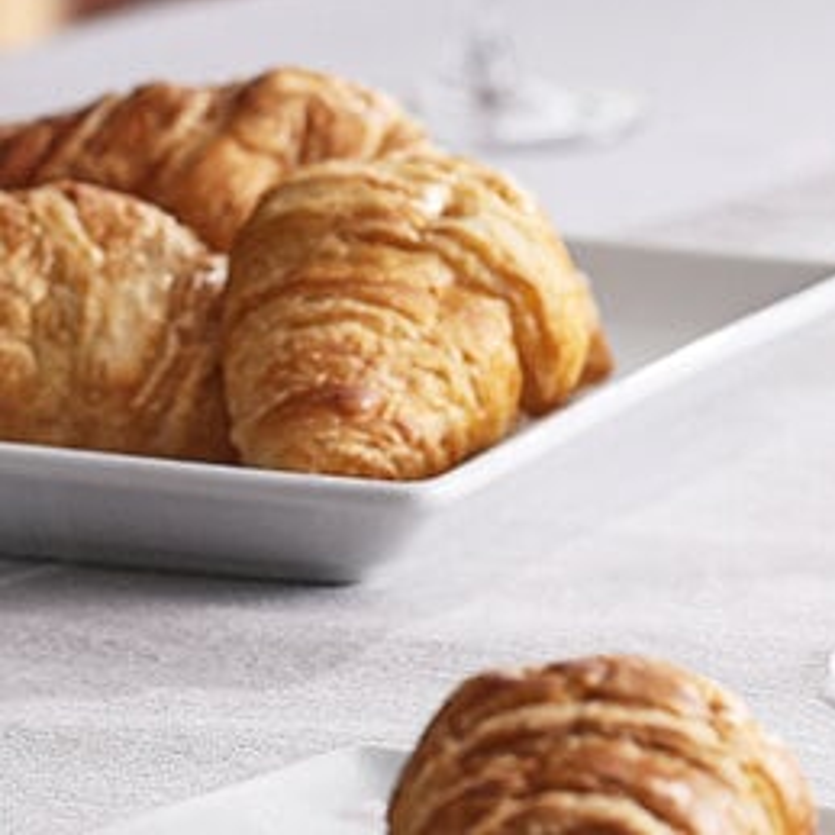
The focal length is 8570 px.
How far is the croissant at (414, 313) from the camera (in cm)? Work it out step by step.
Edge pixels: (219, 343), (610, 343)
Actual size ≈ 5.9 cm
Size in the image = 610 − 219 = 391 px
Depth = focal length × actual size ÷ size in the image = 8570 × 5.9 ÷ 391 = 129.3 cm
